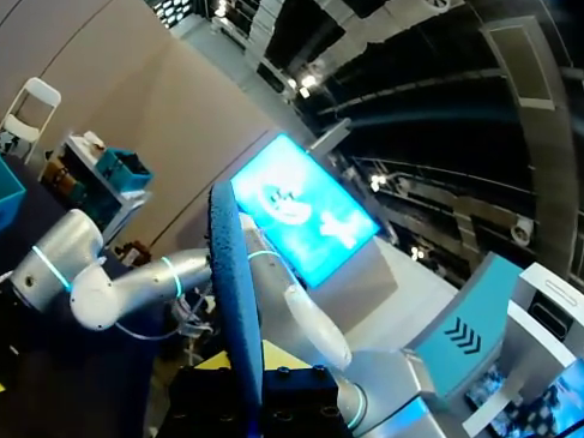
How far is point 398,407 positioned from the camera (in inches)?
13.35

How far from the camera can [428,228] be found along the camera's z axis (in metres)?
7.631

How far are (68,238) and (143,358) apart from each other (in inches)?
20.12

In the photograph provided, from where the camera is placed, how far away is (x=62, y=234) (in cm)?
28.6

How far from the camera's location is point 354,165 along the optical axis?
345.76 inches

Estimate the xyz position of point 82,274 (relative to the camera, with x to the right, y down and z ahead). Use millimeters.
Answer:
(-335, 82, 298)

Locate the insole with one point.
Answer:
(235, 299)

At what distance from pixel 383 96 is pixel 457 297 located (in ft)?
18.433

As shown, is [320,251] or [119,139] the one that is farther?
[119,139]

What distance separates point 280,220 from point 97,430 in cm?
166.7

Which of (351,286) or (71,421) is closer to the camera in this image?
(71,421)

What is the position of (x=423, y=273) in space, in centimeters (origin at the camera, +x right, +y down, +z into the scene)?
(168.6, 62.6, 284.9)

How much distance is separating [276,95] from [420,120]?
454.9cm

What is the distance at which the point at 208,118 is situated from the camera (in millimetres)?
2076

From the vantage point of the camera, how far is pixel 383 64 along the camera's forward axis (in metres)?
4.824

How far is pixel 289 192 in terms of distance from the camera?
1856 millimetres

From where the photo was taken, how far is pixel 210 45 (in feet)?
21.407

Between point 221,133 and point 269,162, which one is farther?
point 221,133
